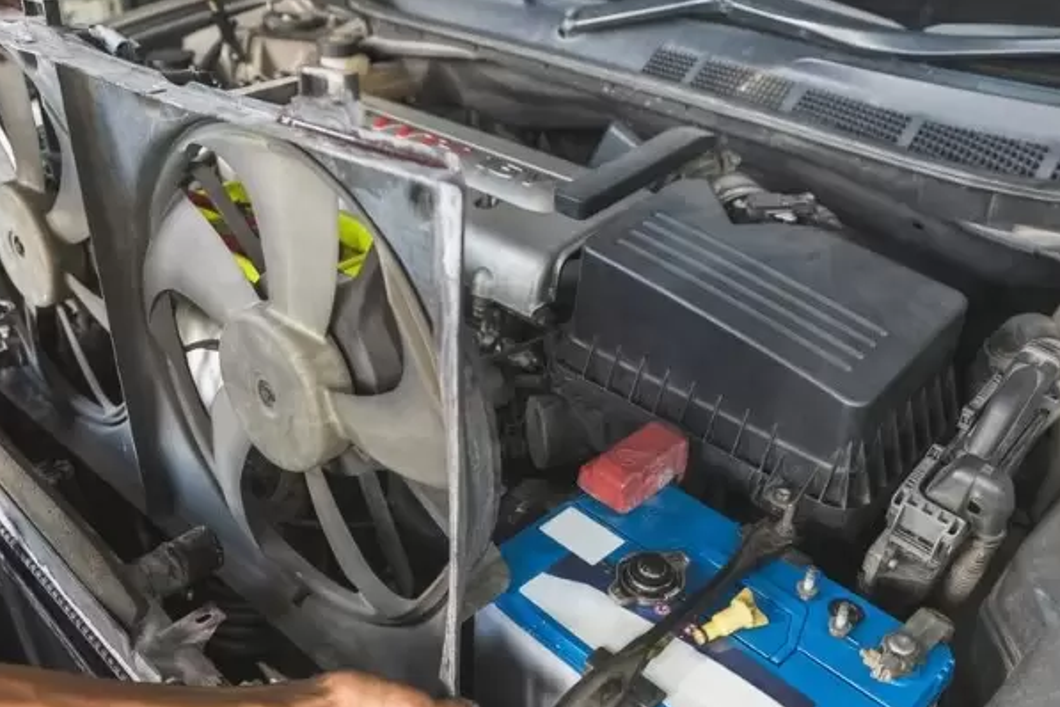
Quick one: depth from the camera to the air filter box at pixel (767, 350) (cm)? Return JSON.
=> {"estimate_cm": 100.8}
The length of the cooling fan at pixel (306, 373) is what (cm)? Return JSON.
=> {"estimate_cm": 33.6}
